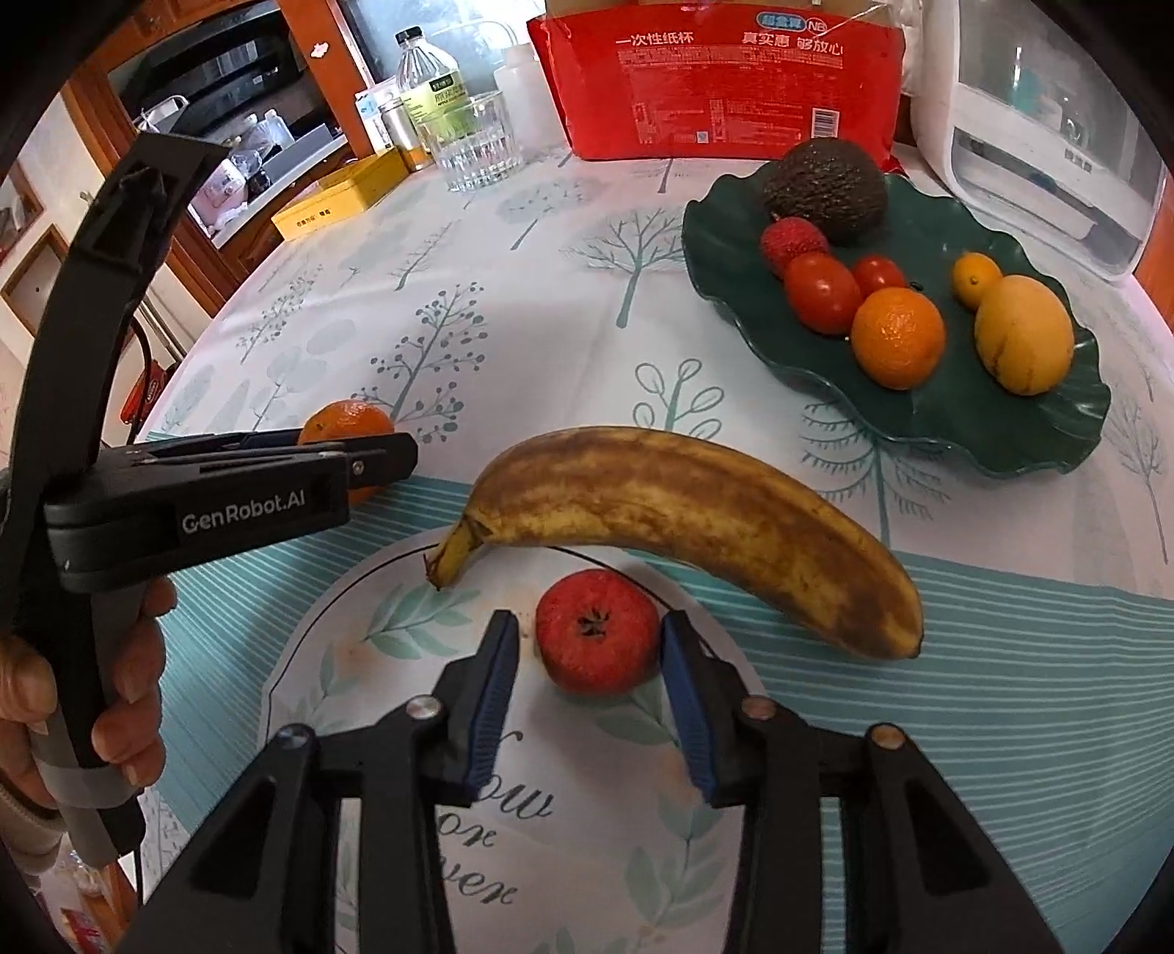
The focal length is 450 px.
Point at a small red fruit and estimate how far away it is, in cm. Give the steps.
Pixel: (596, 641)
Opposite edges: (534, 632), (660, 632)
Span in pixels = 660 - 534 = 126 px
Real span: about 3.3 cm
Distance from the camera = focal length * real span / span in pixels = 450 * 3.3 / 126 = 11.8 cm
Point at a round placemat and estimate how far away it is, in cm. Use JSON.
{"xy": [352, 660], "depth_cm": 14.6}
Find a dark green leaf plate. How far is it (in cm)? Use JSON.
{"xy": [954, 425], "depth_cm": 12.3}
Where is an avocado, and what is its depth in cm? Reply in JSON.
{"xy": [825, 187], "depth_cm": 15.9}
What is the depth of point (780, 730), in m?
0.069
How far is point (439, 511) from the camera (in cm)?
16.8
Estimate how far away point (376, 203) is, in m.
0.391
